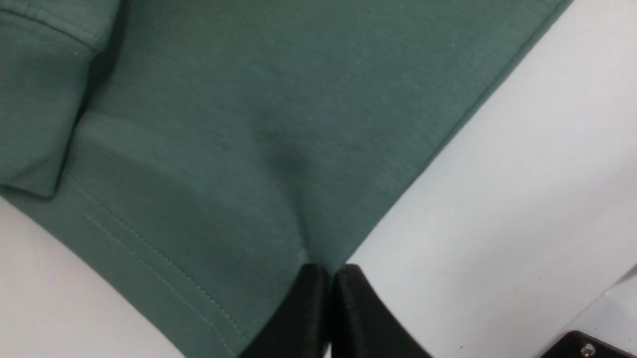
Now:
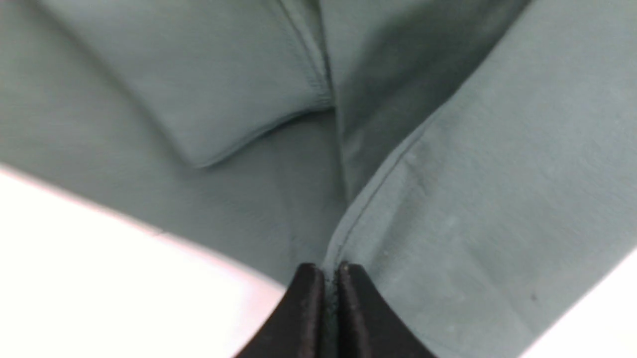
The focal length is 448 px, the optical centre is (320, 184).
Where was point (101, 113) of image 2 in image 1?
out of view
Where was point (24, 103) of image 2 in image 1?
out of view
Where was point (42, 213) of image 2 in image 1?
out of view
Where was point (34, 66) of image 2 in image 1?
out of view
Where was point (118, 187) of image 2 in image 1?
out of view
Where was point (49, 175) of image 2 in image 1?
out of view
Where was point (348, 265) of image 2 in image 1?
on the gripper
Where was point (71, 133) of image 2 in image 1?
out of view
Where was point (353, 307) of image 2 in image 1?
on the gripper
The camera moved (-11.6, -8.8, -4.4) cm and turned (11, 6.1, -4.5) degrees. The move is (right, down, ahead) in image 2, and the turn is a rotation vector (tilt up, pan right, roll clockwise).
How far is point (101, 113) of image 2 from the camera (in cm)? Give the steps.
Same point in image 1: out of view, so can't triangulate
Estimated depth ≈ 15.1 cm
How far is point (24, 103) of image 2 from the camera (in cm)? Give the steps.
Same point in image 1: out of view, so can't triangulate
Estimated depth ≈ 14.6 cm
